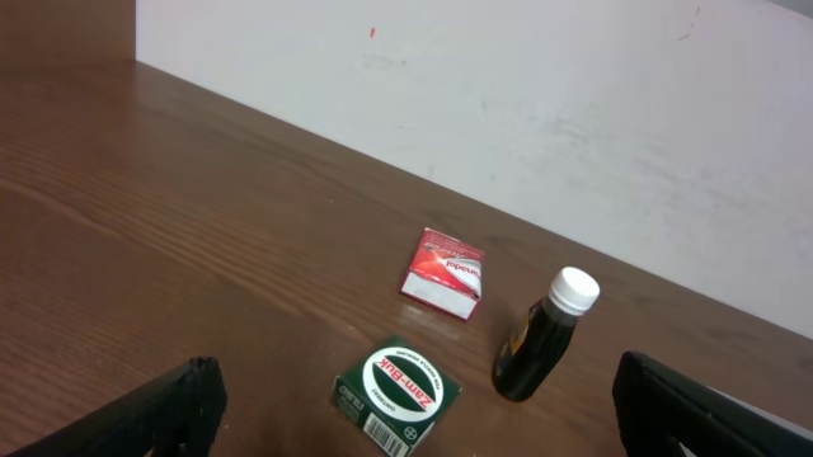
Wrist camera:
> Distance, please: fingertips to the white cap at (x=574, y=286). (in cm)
21.3 cm
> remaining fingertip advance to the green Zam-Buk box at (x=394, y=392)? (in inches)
4.5 in
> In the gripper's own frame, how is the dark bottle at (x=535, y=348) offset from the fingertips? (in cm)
Right 9.1 cm, down 13.6 cm and forward 15.9 cm
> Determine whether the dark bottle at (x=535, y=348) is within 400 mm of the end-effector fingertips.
Yes
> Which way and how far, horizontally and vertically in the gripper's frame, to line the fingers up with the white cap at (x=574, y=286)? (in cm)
Right 11.1 cm and down 8.4 cm
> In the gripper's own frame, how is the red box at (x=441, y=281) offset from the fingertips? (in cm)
Right 2.7 cm, down 13.0 cm and forward 23.8 cm
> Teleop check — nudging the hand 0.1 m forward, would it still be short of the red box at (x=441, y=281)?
Yes
